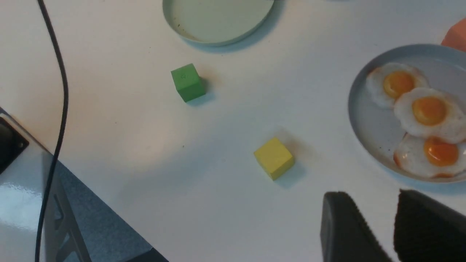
For the green block at [186, 79], the width is 0.036 m.
The estimated depth of the green block at [186, 79] from the camera is 0.455 m.
The range from the camera to the yellow block at [275, 159] is 0.395 m.
Width-wise, the yellow block at [275, 159] comes in at 0.037 m.
The pink block at [453, 41] lies at a distance from the yellow block at [275, 159] of about 0.279 m.
